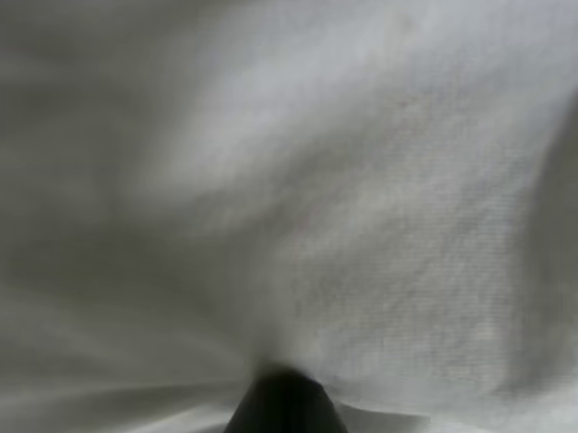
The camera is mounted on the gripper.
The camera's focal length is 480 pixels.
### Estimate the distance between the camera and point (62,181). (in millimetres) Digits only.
81

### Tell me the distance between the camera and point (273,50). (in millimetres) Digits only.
72

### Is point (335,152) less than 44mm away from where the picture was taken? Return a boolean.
False

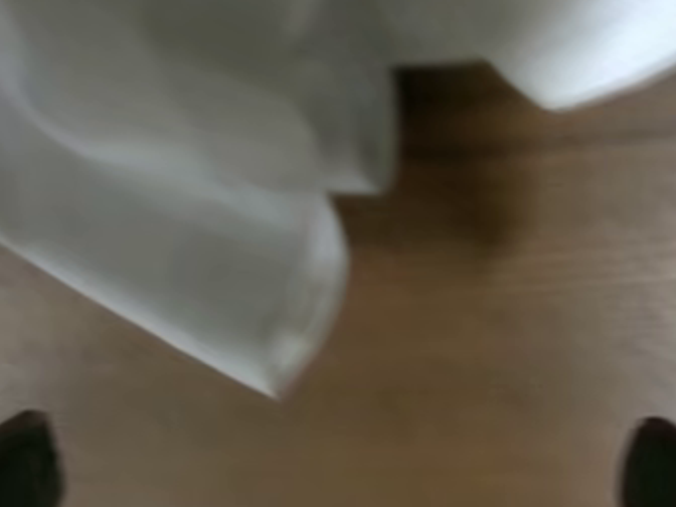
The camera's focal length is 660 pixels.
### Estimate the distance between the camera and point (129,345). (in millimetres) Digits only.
148

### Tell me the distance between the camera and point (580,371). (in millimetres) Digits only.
130

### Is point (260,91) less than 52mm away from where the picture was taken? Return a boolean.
False

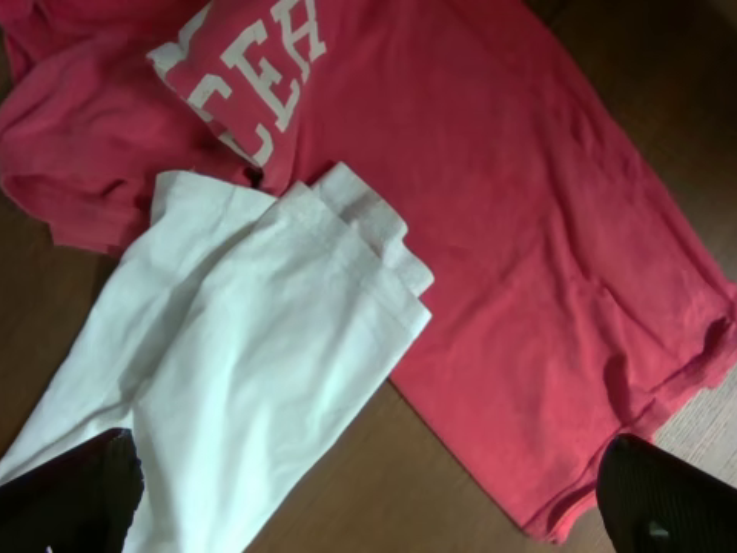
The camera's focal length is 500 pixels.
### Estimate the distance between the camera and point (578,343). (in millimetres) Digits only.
349

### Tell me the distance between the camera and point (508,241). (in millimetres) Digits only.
341

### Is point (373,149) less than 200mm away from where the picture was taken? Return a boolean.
False

